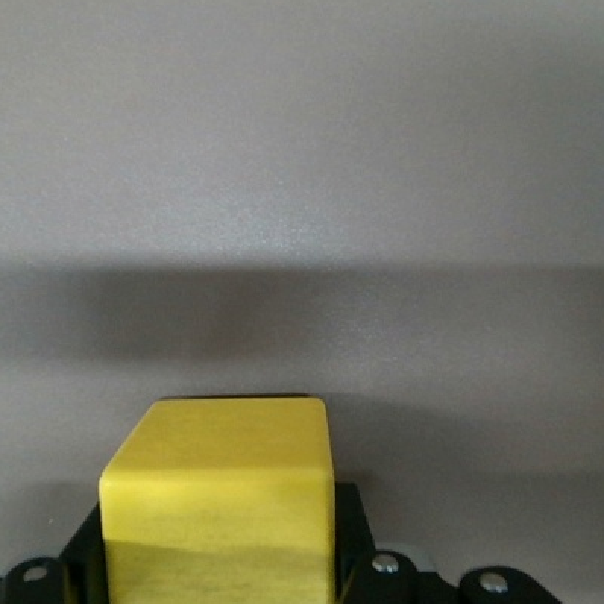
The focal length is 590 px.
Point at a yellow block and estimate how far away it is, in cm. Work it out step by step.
Location: (216, 492)
Edges: (103, 528), (333, 528)
Size in pixels = 333 - 103 = 230 px
Real size: about 4.9 cm
Distance from the camera = focal length * real size / size in pixels = 590 * 4.9 / 230 = 12.6 cm
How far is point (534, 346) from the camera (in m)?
0.182
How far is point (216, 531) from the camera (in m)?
0.122
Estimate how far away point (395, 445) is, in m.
0.180
